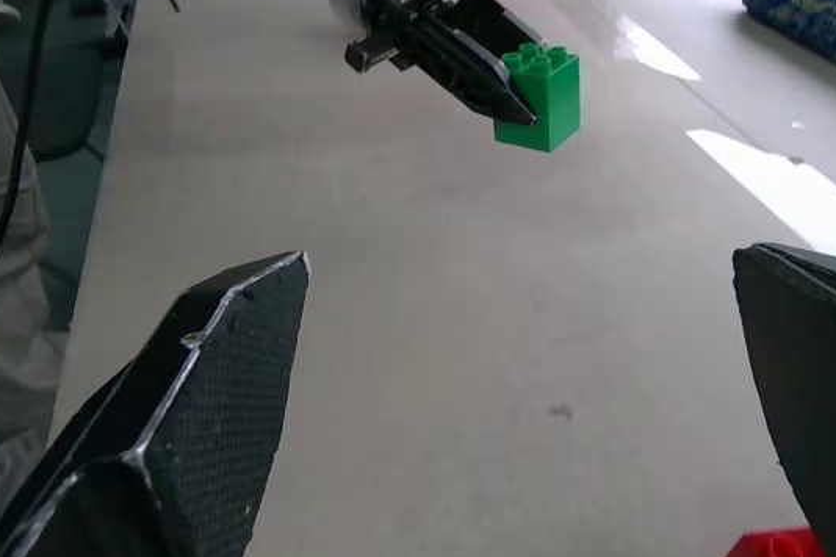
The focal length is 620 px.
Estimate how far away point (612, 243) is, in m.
0.319
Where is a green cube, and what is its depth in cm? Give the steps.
Location: (547, 79)
Edge pixels: (534, 149), (546, 53)
Apparent span = √((546 − 534)² + (149 − 53)²) = 97 px
Actual span ≈ 4.6 cm
Depth = focal length × actual span ÷ apparent span = 620 × 4.6 ÷ 97 = 29.4 cm
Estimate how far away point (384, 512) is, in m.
0.205
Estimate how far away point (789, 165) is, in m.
0.395
